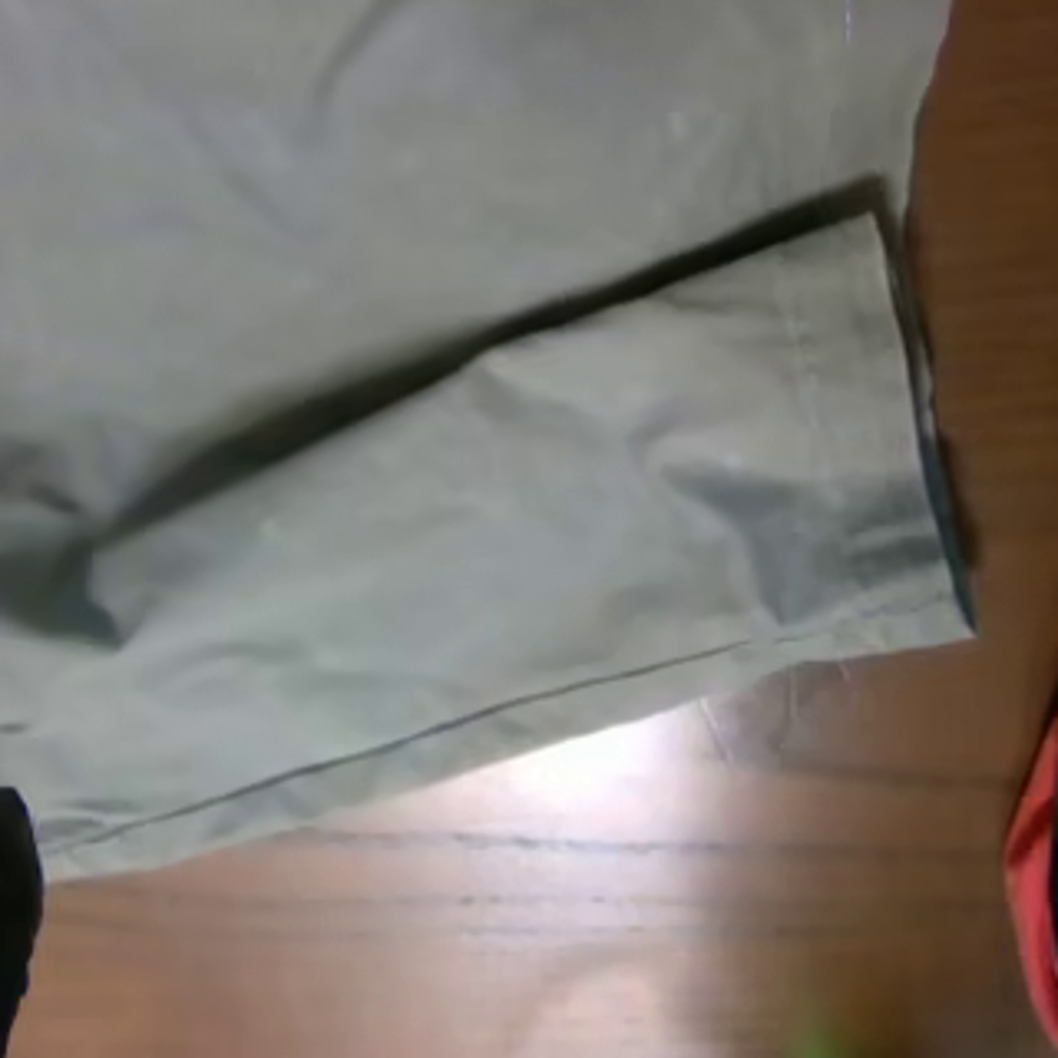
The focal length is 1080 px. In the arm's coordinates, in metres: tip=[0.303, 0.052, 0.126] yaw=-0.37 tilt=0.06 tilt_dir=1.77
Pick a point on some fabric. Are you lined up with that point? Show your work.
Fabric: pixel (209, 414)
Going straight down, the gripper lands at: (582, 407)
Gap right in the image: about -0.079 m
Gap up in the image: about -0.004 m
Image right, in the arm's axes = (cos(yaw), sin(yaw)) = (cos(-0.37), sin(-0.37)) = (0.932, -0.362)
Image up, in the arm's axes = (-sin(yaw), cos(yaw)) = (0.362, 0.932)
Move = gap right * image right + gap up * image up = -0.079 * (0.932, -0.362) + (-0.004) * (0.362, 0.932) = (-0.075, 0.025) m
New position = tip + move = (0.303, 0.052) + (-0.075, 0.025) = (0.228, 0.077) m
Distance to move = sqrt((-0.075)^2 + 0.025^2) = 0.079 m
Lined up (within 0.02 m)? 0.079 >= 0.02, so no
